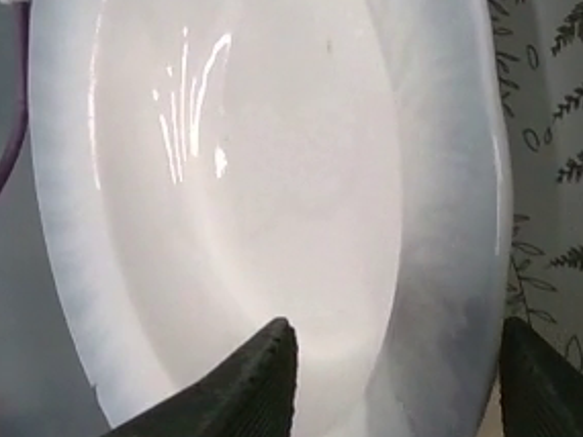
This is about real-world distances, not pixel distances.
<question>Now find how far pixel 140,186 is from pixel 328,207.</question>
<answer>About 7.9 centimeters.</answer>
<question>Compute the depth of pixel 340,160 in camera coordinates.</question>
<answer>About 20.2 centimeters.</answer>
<question>Let me know the depth of pixel 287,13.</question>
<answer>About 20.7 centimeters.</answer>
<question>If you stretched a string from pixel 258,45 straight to pixel 340,160, how long would it be?</question>
<answer>About 4.3 centimeters.</answer>
<question>does pixel 328,207 exceed 10 centimeters in distance from the camera</question>
<answer>Yes.</answer>
